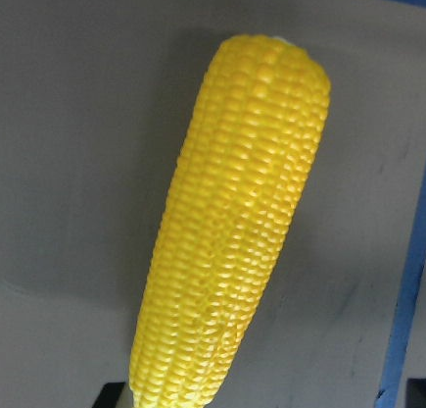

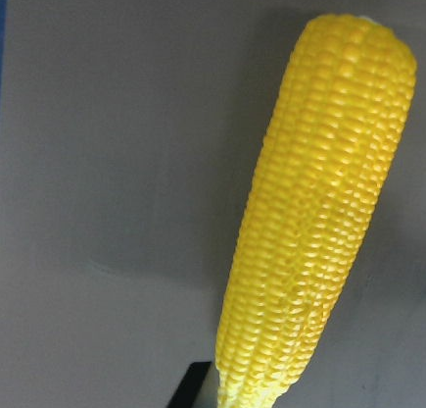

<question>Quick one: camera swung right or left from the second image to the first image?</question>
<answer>right</answer>
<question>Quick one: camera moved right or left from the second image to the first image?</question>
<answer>right</answer>
